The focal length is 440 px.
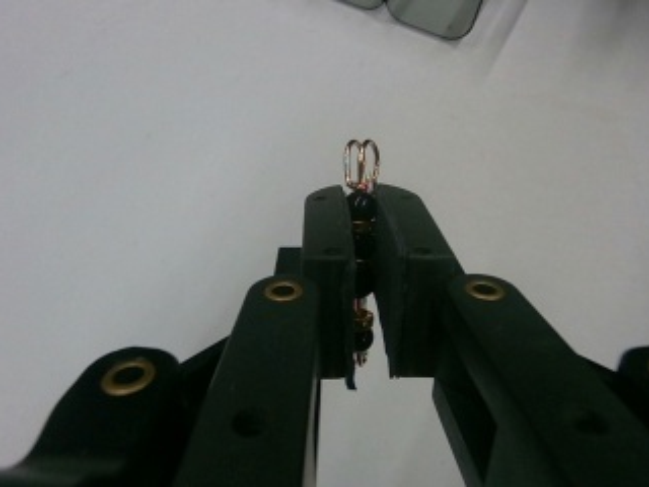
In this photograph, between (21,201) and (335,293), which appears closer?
(335,293)

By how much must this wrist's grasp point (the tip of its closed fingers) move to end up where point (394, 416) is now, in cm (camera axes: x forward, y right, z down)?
(8.5, 2.5, 8.1)

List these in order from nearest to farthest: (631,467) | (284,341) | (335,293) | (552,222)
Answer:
(631,467)
(284,341)
(335,293)
(552,222)

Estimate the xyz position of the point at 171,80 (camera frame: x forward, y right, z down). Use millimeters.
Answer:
(277, -96, -103)

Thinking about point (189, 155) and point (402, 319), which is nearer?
point (402, 319)

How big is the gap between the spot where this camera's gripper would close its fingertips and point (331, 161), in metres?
0.149

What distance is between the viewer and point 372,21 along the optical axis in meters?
0.301

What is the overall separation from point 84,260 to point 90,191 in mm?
41

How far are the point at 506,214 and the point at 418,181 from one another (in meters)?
0.050

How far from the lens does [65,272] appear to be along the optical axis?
0.221m

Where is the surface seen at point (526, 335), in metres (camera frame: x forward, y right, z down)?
(0.066, 0.031, 0.014)

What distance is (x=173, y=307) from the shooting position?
213mm

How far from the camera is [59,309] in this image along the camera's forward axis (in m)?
0.213

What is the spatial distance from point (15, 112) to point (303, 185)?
0.598 ft

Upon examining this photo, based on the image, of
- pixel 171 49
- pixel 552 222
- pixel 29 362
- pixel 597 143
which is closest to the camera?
pixel 29 362

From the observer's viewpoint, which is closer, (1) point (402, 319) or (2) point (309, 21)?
(1) point (402, 319)

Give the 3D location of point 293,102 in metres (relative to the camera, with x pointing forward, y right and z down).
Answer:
(0.270, -0.019, -0.086)

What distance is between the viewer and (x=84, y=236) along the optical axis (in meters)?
0.230

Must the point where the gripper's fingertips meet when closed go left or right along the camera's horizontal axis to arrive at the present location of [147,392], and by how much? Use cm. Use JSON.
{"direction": "left", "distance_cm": 3.0}

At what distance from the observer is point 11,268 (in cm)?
22.2

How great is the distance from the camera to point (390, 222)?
98 millimetres

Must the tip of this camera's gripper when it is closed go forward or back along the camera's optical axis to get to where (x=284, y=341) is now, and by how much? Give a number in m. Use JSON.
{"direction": "back", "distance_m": 0.041}

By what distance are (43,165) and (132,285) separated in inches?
3.79

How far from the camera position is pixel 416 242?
89 millimetres

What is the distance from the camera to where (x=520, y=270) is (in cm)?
22.2

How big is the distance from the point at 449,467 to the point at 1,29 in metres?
0.377

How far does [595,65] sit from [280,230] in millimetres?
235
